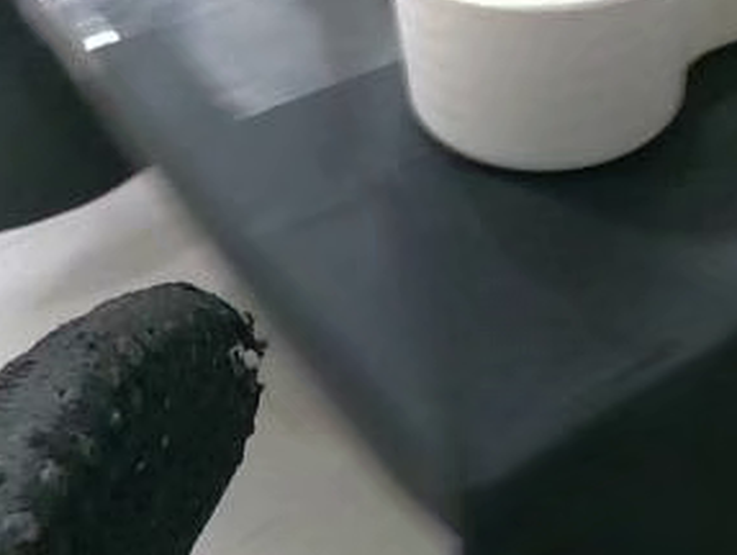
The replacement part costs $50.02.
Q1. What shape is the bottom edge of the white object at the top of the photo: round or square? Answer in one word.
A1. Round

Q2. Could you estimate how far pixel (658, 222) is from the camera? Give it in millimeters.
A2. 166 mm

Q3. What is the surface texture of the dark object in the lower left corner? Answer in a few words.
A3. Rough and bumpy

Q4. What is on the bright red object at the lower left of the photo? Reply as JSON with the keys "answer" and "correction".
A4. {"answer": null, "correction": "The object at the lower left is black or very dark, not bright red."}

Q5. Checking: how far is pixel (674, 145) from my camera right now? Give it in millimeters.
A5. 179 mm

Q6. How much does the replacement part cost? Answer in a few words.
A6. $50.02

